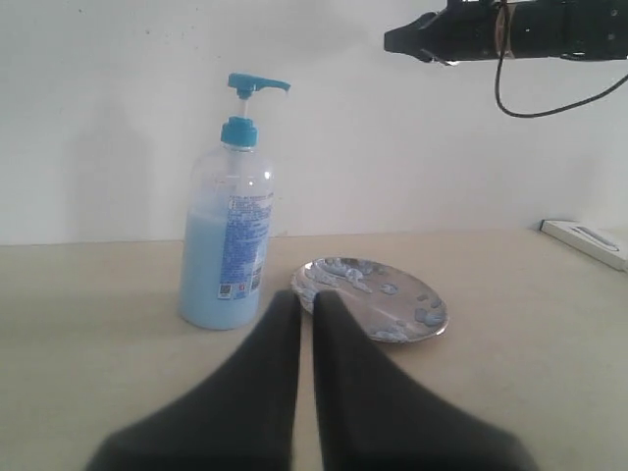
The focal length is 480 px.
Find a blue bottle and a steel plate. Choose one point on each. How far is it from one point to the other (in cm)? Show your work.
Blue bottle: at (227, 249), depth ~ 50.0 cm
Steel plate: at (373, 300), depth ~ 63.0 cm
Offset in the image plane ~ 18.4 cm
Depth offset = 63.0 - 50.0 = 13.0 cm
Straight-line distance = sqrt(offset in the image plane**2 + depth offset**2) = sqrt(18.4**2 + 13.0**2) = 22.5 cm
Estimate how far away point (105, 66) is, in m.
0.595
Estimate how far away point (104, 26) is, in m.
0.578
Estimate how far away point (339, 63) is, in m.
0.717
